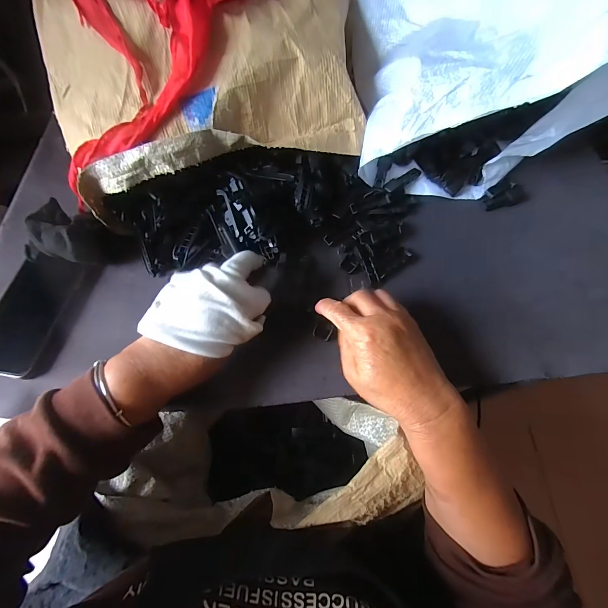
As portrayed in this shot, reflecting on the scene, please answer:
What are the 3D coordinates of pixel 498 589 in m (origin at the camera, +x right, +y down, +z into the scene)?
(0.143, 0.209, 0.235)

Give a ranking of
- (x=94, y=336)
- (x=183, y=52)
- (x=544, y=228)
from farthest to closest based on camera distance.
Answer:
(x=544, y=228), (x=94, y=336), (x=183, y=52)

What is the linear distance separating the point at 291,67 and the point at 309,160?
0.099 m

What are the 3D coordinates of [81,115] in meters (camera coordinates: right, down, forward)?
(-0.238, -0.202, 0.343)

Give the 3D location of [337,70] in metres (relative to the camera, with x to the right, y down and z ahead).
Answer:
(0.036, -0.249, 0.342)

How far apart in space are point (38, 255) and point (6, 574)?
0.972ft

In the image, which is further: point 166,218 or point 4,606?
point 166,218

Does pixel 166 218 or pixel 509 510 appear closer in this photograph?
pixel 509 510

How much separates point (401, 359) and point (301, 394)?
0.109 m

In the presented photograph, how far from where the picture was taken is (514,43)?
11.31 inches

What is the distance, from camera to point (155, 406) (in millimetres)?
270

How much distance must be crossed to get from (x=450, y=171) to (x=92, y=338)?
47.6 cm

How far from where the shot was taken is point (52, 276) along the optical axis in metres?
0.357

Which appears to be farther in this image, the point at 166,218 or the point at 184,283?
the point at 166,218

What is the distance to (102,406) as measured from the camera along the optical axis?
0.790ft

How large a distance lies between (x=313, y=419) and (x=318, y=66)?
44.1cm

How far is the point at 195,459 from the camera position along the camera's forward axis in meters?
0.427

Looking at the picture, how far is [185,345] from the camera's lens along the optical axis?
0.264 meters

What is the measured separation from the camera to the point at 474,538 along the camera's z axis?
0.829 feet

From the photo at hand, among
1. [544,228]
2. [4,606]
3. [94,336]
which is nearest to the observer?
[4,606]

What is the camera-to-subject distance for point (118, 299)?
1.199 feet

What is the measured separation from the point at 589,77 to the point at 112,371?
597 millimetres

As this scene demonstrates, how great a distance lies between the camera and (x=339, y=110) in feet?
1.193
